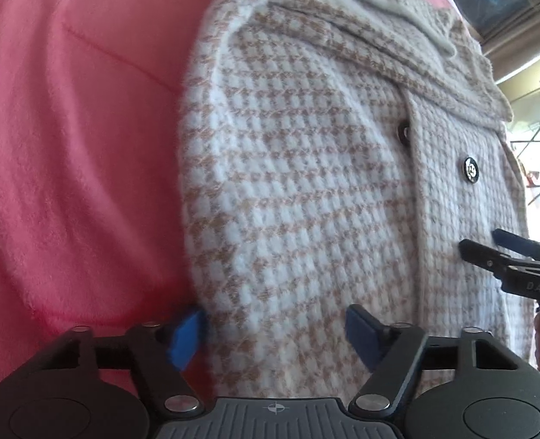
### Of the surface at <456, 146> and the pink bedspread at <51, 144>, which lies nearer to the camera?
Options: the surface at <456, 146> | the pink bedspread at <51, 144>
the pink bedspread at <51, 144>

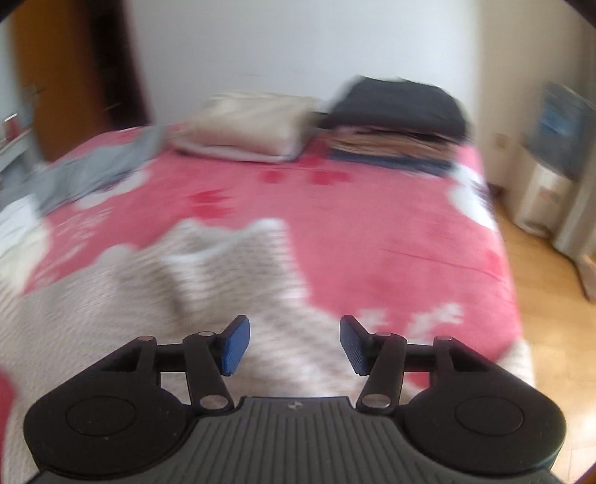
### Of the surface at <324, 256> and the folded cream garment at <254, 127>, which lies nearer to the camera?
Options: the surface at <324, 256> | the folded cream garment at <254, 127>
the surface at <324, 256>

